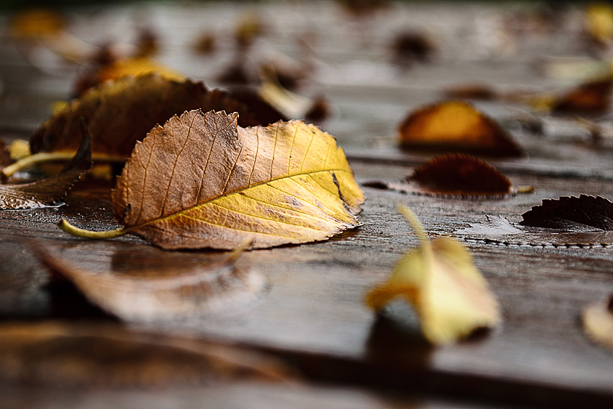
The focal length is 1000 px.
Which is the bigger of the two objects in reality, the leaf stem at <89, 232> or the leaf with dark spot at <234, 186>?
The leaf with dark spot.
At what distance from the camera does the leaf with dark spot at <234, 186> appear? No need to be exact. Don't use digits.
Twenty-four centimetres.
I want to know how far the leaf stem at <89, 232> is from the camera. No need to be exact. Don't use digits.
Twenty-three centimetres.
